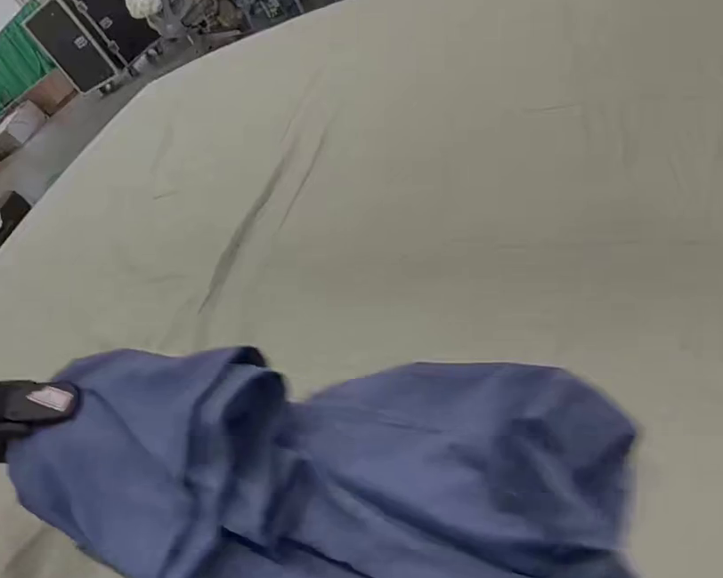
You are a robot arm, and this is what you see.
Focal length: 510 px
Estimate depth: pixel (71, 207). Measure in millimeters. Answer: 1021
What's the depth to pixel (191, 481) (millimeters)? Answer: 289
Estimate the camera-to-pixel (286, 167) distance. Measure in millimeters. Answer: 675
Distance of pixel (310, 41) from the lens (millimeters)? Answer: 1088
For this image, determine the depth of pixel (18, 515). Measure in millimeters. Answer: 411
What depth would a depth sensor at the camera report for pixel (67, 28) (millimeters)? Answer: 4315
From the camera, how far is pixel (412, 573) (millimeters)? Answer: 253
